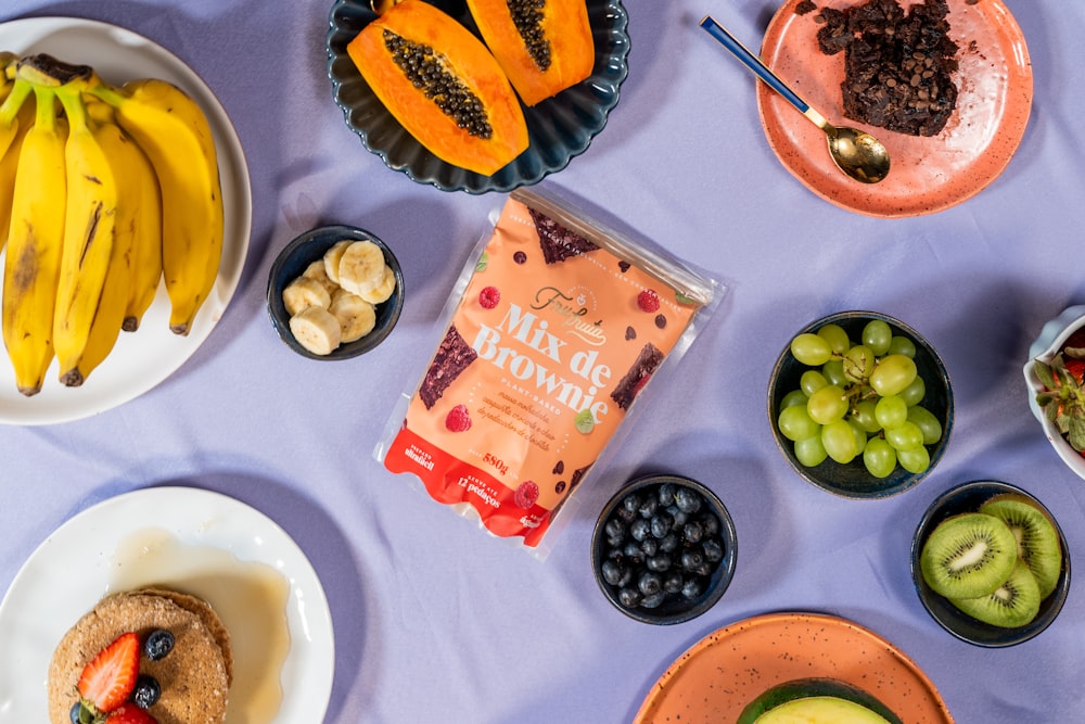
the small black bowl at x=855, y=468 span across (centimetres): 11.1
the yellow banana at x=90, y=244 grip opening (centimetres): 3.3
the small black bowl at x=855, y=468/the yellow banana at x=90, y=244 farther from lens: small black bowl
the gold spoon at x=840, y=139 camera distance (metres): 0.669
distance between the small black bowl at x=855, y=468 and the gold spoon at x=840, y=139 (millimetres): 201
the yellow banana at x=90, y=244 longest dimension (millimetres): 152
